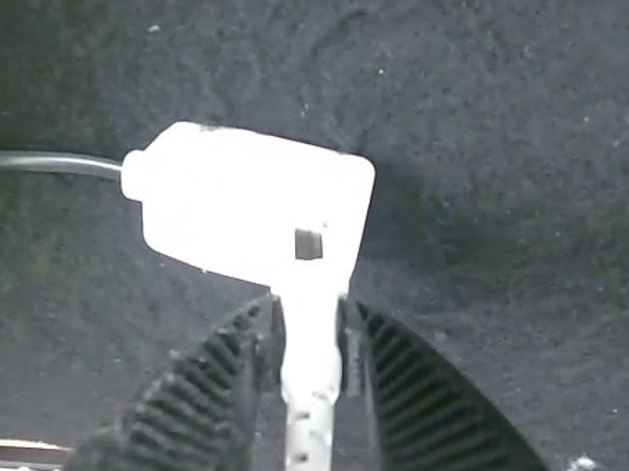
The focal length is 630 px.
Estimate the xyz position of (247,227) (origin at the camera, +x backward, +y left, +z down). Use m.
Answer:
(-0.146, 0.015, -0.002)

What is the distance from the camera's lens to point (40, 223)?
177mm

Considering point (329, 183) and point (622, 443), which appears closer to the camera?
point (329, 183)

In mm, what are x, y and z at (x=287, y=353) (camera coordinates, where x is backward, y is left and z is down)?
(-130, 6, 24)

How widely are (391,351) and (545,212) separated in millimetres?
56

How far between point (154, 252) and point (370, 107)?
0.248 ft

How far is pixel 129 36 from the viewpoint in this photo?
139 millimetres

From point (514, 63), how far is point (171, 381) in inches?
3.52

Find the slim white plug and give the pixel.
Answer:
[309, 383]

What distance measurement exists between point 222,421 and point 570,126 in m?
0.09

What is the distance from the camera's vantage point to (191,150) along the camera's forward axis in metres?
0.15

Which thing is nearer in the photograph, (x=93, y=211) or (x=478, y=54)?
(x=478, y=54)

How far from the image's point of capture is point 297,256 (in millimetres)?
138

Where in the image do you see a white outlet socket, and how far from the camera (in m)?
(254, 209), 0.143 m

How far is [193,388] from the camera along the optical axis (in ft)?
0.34

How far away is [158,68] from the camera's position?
142 mm

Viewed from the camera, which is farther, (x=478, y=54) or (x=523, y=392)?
(x=523, y=392)

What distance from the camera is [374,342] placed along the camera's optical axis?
119 mm

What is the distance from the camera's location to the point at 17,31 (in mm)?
144
